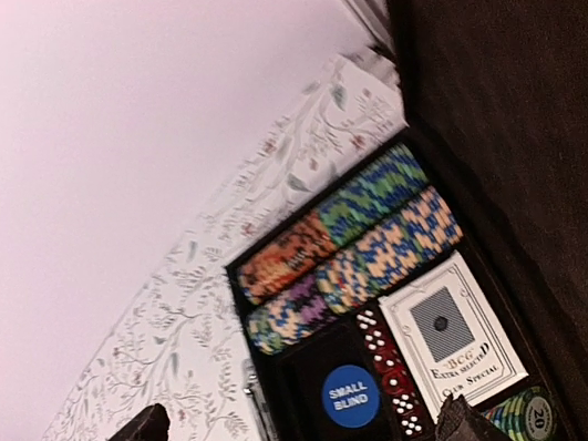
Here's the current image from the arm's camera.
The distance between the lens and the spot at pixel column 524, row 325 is 17.6 cm.
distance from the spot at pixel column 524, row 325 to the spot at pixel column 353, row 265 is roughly 11.6 cm
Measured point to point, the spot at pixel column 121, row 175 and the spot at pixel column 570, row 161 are 37.6 cm apart.
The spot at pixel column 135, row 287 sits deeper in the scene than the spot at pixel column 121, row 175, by 11.6 cm.
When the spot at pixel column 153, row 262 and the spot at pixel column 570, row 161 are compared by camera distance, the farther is the spot at pixel column 153, row 262.
